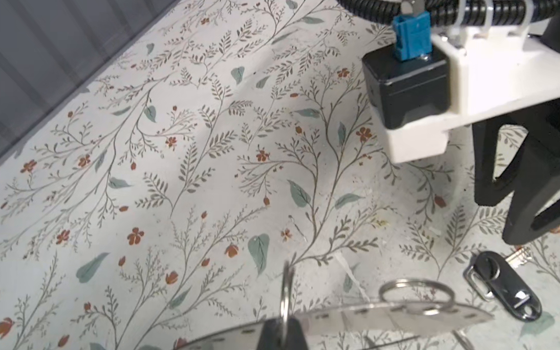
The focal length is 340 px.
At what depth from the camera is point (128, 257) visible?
327 mm

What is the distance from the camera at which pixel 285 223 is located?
12.36 inches

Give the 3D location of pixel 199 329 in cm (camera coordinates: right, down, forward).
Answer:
(-6.3, 11.2, 28.2)

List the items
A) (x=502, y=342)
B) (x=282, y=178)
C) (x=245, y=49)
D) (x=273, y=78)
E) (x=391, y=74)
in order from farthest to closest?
1. (x=245, y=49)
2. (x=273, y=78)
3. (x=282, y=178)
4. (x=502, y=342)
5. (x=391, y=74)

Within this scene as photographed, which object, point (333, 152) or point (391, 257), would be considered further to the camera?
point (333, 152)

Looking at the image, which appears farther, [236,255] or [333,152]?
[333,152]

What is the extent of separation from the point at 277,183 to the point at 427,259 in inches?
5.62

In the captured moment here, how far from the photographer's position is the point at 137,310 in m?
0.299

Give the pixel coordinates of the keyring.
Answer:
[427, 307]

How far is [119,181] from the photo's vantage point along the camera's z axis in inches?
14.84

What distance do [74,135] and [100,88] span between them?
0.259ft

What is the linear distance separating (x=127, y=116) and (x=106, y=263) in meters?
0.182

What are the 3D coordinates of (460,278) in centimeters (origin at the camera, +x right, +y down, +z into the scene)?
(13.4, 7.1, 26.4)

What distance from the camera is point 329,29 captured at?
17.57 inches

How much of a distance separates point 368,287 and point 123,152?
0.299m

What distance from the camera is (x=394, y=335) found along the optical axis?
0.254 meters

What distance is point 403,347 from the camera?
249mm

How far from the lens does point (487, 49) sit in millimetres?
150
